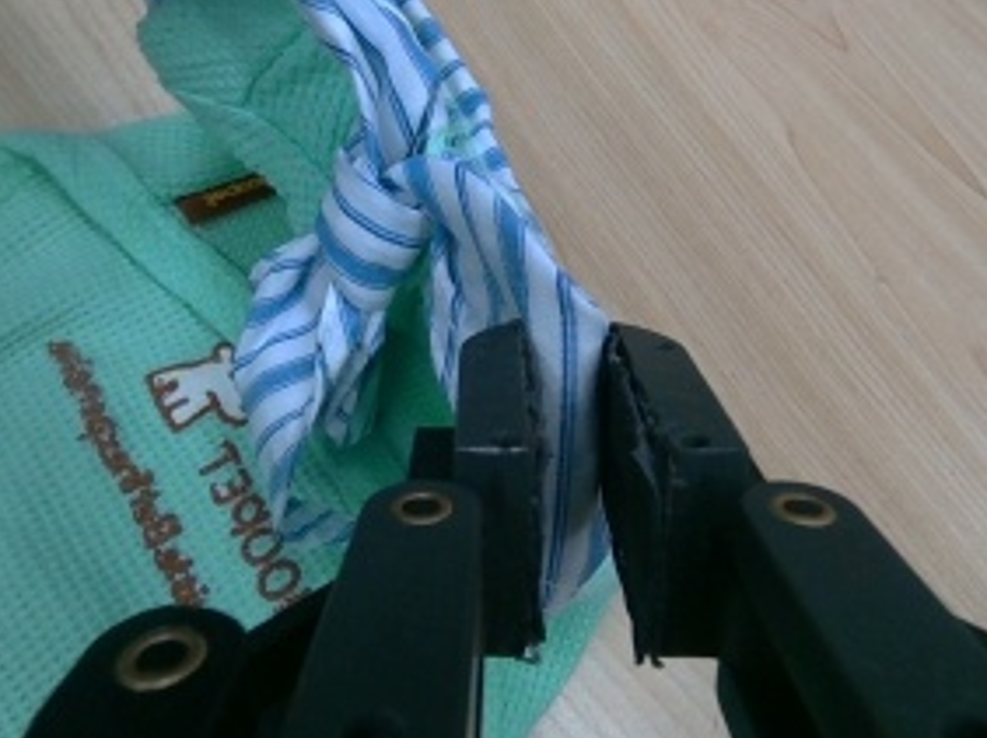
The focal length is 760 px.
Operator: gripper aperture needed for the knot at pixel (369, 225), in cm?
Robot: About 1.3 cm
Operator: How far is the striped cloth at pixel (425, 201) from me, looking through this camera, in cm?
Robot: About 9.6 cm
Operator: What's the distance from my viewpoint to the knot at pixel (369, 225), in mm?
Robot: About 97 mm
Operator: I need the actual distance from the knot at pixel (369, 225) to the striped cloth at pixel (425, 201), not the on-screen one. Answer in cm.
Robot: About 0.8 cm
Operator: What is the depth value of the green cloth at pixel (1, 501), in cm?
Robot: About 15.8 cm
